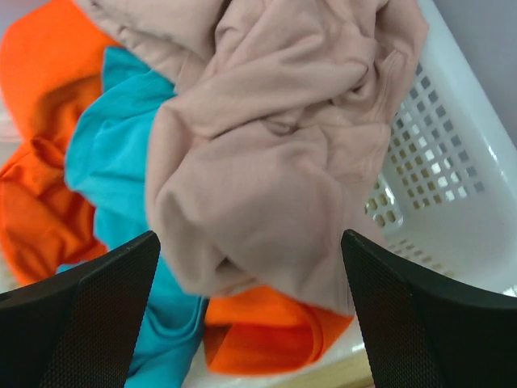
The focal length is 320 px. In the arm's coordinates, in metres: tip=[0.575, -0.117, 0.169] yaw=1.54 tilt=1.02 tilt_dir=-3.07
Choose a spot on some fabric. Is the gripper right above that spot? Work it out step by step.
Fabric: pixel (261, 331)
Spot straight below the gripper: (249, 237)
Offset right in the image ≈ -0.003 m
Offset up in the image ≈ -0.058 m
Image right, in the arm's axes = (cos(yaw), sin(yaw)) = (cos(1.54), sin(1.54)) = (0.031, 1.000)
Image up, in the arm's axes = (-sin(yaw), cos(yaw)) = (-1.000, 0.031)
Move = offset right × image right + offset up × image up = -0.003 × (0.031, 1.000) + (-0.058) × (-1.000, 0.031) = (0.058, -0.005) m
Target = tip + move = (0.575, -0.117) + (0.058, -0.005) = (0.633, -0.122) m
Distance to move = √(0.058² + (-0.005)²) = 0.058 m
Lined up (within 0.02 m)? 0.058 ≥ 0.02, so no
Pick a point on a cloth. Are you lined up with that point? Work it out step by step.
Cloth: pixel (107, 155)
Spot straight below the gripper: (249, 237)
Offset right in the image ≈ -0.123 m
Offset up in the image ≈ 0.063 m
Image right, in the arm's axes = (cos(yaw), sin(yaw)) = (cos(1.54), sin(1.54)) = (0.031, 1.000)
Image up, in the arm's axes = (-sin(yaw), cos(yaw)) = (-1.000, 0.031)
Move = offset right × image right + offset up × image up = -0.123 × (0.031, 1.000) + 0.063 × (-1.000, 0.031) = (-0.067, -0.121) m
Target = tip + move = (0.575, -0.117) + (-0.067, -0.121) = (0.508, -0.238) m
Distance to move = √((-0.067)² + (-0.121)²) = 0.138 m
Lined up (within 0.02 m)? 0.138 ≥ 0.02, so no
